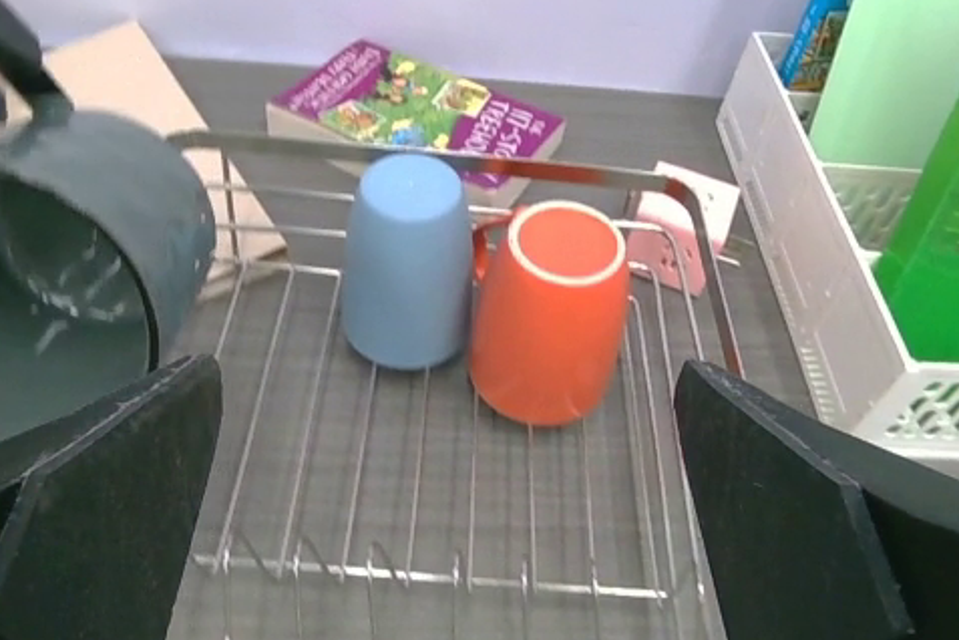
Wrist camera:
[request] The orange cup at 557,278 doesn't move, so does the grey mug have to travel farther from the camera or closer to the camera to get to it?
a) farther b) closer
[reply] a
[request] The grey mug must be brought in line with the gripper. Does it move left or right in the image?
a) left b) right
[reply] b
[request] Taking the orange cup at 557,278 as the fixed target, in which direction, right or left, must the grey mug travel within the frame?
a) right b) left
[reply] a
